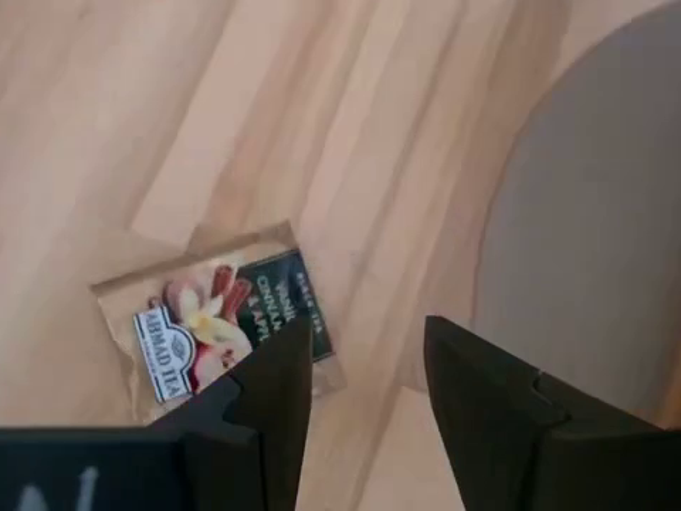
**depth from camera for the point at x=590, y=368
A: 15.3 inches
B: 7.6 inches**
B

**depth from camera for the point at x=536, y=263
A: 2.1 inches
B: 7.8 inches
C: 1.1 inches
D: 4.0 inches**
B

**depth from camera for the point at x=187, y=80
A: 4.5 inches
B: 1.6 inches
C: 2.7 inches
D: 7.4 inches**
D

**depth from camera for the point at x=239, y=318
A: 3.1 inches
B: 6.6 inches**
B

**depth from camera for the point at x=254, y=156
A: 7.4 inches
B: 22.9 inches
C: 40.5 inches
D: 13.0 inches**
A

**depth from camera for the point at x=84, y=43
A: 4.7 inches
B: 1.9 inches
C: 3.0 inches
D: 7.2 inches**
D

